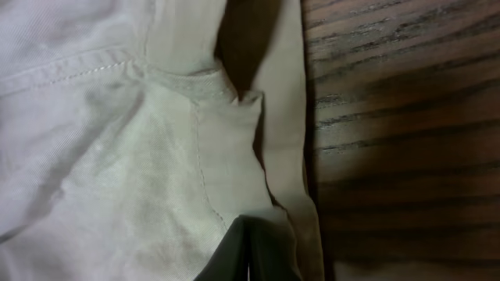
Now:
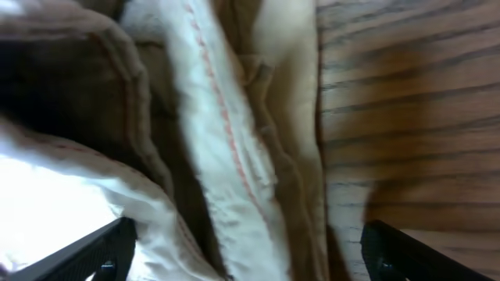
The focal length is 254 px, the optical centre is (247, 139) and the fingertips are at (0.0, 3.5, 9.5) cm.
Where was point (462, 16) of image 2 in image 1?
[477, 41]
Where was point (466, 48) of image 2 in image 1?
[486, 75]
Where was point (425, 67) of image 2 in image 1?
[442, 97]
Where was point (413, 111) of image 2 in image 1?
[433, 146]
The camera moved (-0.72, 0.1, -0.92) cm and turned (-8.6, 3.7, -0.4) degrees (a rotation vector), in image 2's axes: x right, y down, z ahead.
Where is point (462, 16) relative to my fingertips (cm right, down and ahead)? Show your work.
Match in image 1: (477, 41)
Lens distortion: small
With the camera's turn undone = (477, 41) rotated by (8.6, -3.7, 0.4) degrees = (464, 3)
Disparity in y = 3 - 16 = -13 px
Pixels from centre = 3 - 139 = -136 px
Depth = (focal length * move down - pixels from centre * move ahead) / disparity = (254 * 0.1 - (-136) * (-0.92)) / (-13) = (25.4 - 125.12) / (-13) = -99.72 / (-13) = 7.7 cm
Right of the camera = (x - centre x) * depth / focal length = (462 - 247) * 7.7 / 254 = 6.5 cm
Down from the camera = (y - centre y) * depth / focal length = (16 - 139) * 7.7 / 254 = -3.7 cm
Offset = (right, down, depth) - fingertips = (6.5, -3.7, 7.7) - (0.0, 3.5, 9.5) = (6.5, -7.2, -1.8) cm
Is that point where the fingertips would close? no
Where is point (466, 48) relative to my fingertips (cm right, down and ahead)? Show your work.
Match in image 1: (486, 75)
Lens distortion: small
With the camera's turn undone = (486, 75) rotated by (8.6, -3.7, 0.4) degrees = (468, 39)
Disparity in y = 39 - 48 = -9 px, too small to triangulate
Estimated depth ~ 7.8 cm
Right of the camera = (x - centre x) * depth / focal length = (466 - 247) * 7.8 / 254 = 6.7 cm
Down from the camera = (y - centre y) * depth / focal length = (48 - 139) * 7.8 / 254 = -2.8 cm
Offset = (right, down, depth) - fingertips = (6.7, -2.8, 7.8) - (0.0, 3.5, 9.5) = (6.7, -6.3, -1.7) cm
Is that point where the fingertips would close? no
